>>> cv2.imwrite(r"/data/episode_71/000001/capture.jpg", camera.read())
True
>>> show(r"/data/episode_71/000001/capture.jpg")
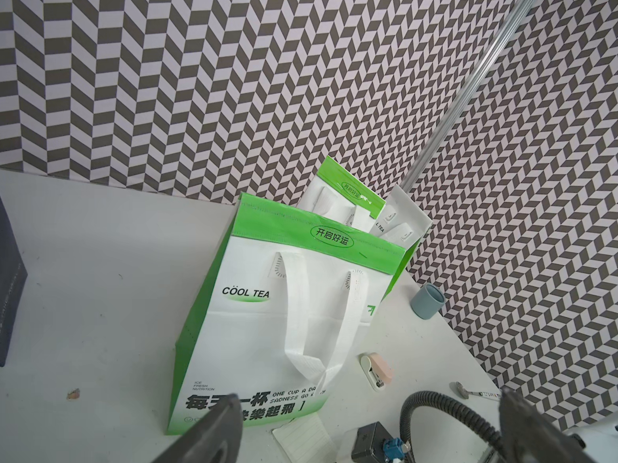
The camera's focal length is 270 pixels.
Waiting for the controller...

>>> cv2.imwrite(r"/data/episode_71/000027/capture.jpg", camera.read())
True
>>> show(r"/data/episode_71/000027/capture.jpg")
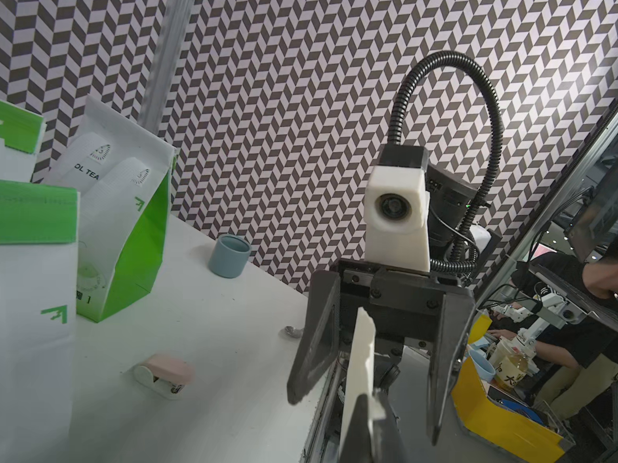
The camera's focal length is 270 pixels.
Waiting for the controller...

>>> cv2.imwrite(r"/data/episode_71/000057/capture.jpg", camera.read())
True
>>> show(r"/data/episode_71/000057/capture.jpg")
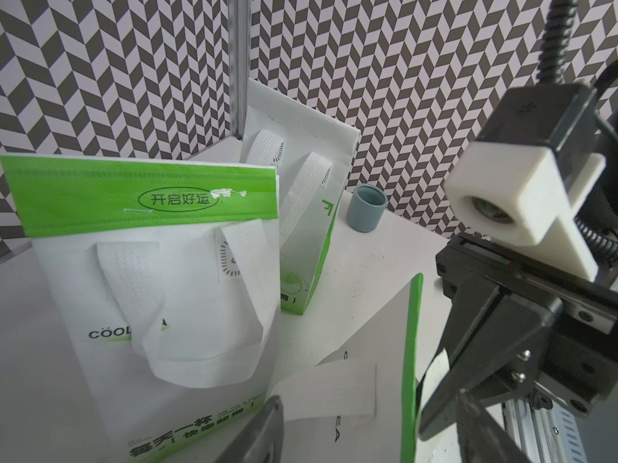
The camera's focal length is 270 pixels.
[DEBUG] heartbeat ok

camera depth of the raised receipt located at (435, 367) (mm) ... 113
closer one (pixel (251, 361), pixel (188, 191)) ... pixel (188, 191)
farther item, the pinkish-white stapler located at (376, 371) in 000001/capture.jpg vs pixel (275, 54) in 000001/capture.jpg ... pixel (275, 54) in 000001/capture.jpg
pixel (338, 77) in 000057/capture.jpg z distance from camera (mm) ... 606
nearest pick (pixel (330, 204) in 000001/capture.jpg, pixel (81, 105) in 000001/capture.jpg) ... pixel (330, 204) in 000001/capture.jpg
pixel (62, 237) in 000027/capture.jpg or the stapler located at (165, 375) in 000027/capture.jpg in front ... pixel (62, 237) in 000027/capture.jpg
